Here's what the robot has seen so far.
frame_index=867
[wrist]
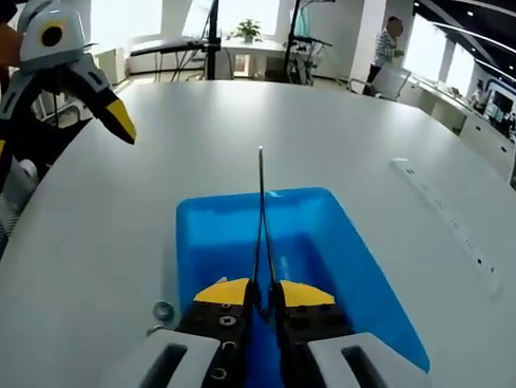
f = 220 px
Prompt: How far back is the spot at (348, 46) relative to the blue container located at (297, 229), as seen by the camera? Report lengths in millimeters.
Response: 3259 millimetres

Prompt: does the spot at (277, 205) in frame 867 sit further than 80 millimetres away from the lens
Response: yes

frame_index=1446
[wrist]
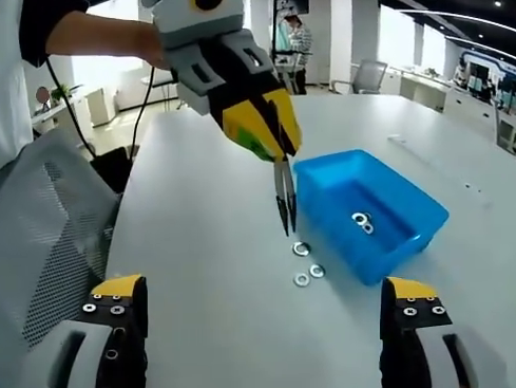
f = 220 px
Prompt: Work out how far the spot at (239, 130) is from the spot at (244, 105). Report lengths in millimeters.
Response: 18 millimetres

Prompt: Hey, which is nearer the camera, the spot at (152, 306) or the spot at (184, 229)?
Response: the spot at (152, 306)

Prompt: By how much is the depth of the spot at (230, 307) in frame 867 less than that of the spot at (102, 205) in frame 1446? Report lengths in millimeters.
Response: 196 millimetres

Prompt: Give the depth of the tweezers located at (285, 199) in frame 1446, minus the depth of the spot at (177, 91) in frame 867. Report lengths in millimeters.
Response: -339 millimetres

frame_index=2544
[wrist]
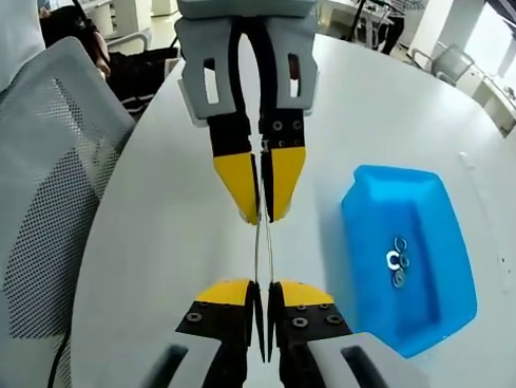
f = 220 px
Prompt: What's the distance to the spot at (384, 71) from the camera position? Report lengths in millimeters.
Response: 445 millimetres

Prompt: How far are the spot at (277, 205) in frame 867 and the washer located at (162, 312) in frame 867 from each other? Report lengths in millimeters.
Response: 123 millimetres

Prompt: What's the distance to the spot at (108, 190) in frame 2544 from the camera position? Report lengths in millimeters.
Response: 199 millimetres

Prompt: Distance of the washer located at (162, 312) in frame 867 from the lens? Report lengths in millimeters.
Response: 138 millimetres

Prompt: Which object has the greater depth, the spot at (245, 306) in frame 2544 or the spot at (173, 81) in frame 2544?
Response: the spot at (173, 81) in frame 2544

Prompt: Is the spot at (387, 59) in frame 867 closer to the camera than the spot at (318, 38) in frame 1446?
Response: yes

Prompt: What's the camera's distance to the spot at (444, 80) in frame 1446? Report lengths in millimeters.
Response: 3266 millimetres

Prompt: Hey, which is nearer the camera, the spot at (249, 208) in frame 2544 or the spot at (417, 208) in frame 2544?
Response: the spot at (249, 208) in frame 2544

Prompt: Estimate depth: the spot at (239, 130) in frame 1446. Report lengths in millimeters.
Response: 140 millimetres

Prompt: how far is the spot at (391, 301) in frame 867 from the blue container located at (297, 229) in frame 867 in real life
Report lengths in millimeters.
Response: 106 millimetres

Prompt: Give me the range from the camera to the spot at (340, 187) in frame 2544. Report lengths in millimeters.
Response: 232 millimetres

